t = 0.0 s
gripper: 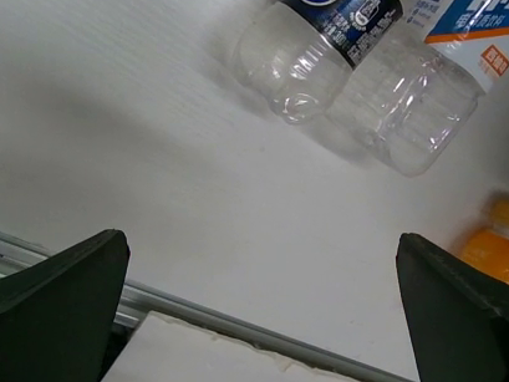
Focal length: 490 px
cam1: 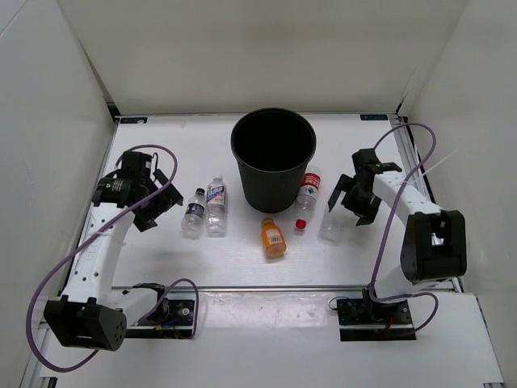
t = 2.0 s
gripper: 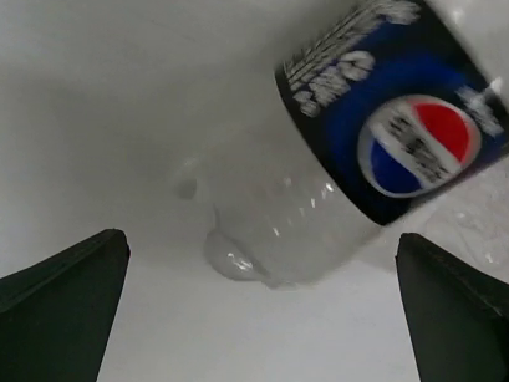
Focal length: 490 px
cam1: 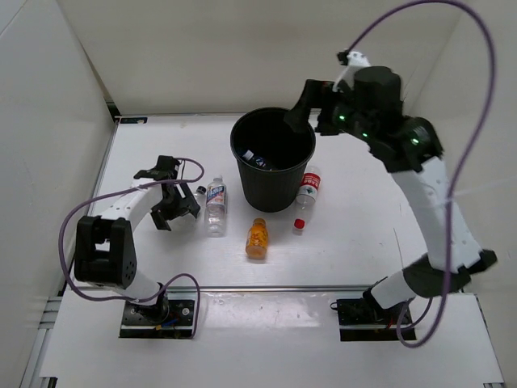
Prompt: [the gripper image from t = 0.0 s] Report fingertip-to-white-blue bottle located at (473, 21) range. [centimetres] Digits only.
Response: 18.5

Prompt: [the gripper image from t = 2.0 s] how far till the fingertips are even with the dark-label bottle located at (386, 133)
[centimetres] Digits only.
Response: 0.8

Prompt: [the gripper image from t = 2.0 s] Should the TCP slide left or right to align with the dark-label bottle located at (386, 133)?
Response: right

